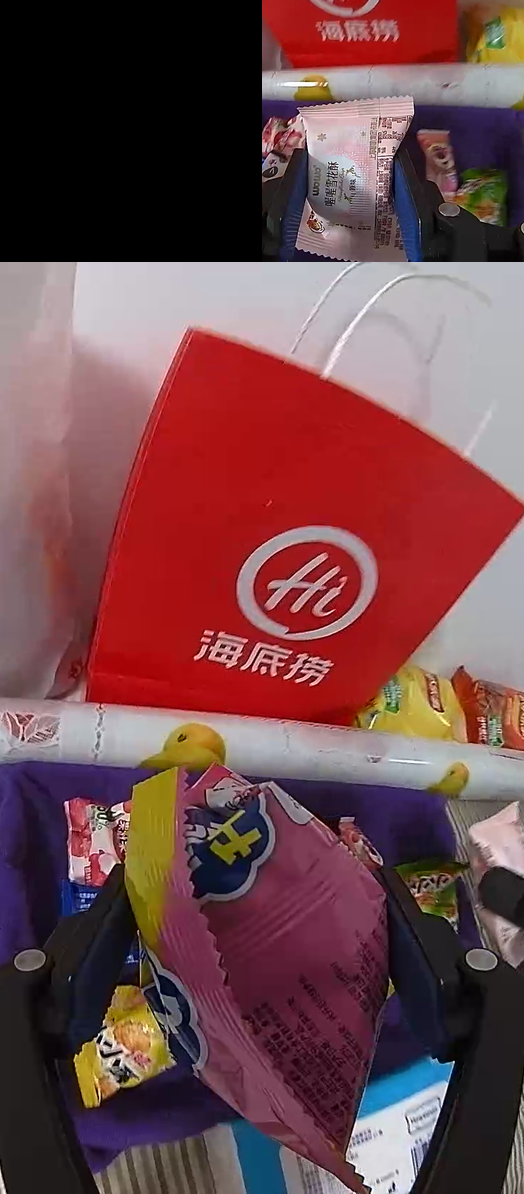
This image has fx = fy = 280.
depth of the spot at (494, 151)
0.272 m
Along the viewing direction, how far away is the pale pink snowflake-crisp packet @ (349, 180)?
0.113 m
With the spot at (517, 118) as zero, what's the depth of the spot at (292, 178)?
-0.168 m
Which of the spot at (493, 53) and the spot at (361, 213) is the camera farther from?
the spot at (493, 53)
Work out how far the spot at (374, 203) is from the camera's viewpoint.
0.112 m
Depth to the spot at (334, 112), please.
0.123 m
